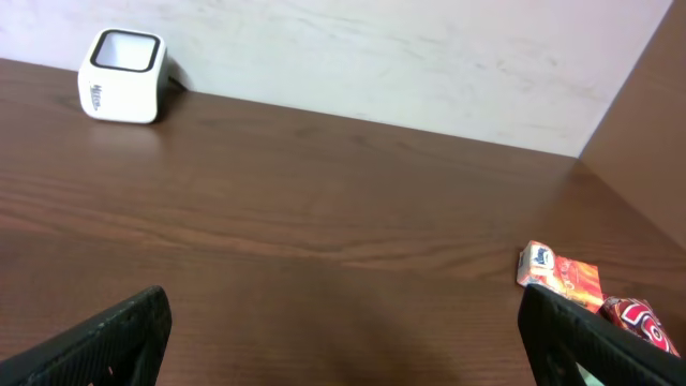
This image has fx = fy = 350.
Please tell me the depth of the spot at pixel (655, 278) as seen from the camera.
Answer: about 16.6 in
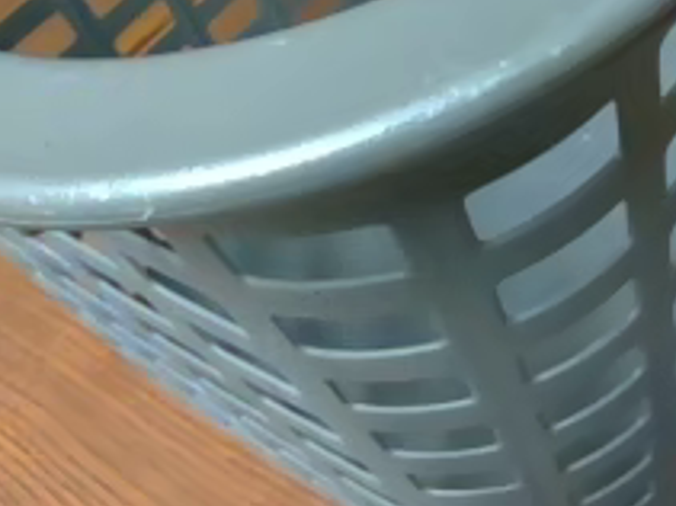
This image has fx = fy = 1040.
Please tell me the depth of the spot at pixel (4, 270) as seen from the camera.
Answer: about 20.4 in
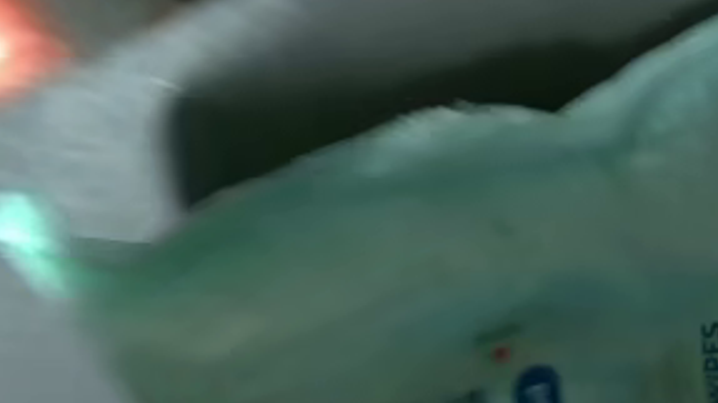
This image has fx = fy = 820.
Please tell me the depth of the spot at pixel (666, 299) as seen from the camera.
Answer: about 3.1 in
